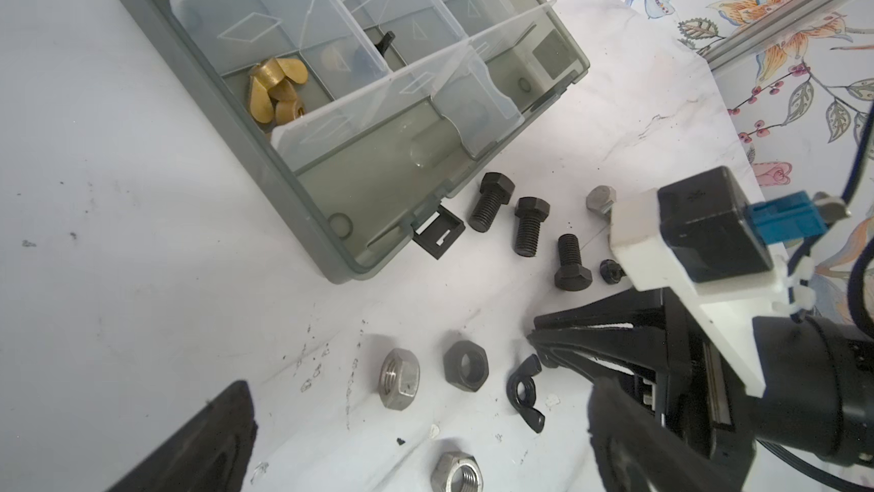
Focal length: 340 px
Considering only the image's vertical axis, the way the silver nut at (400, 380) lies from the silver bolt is down.
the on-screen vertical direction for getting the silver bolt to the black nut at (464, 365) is down
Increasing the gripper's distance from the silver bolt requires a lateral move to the left.
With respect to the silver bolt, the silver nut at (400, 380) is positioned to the left in the frame.
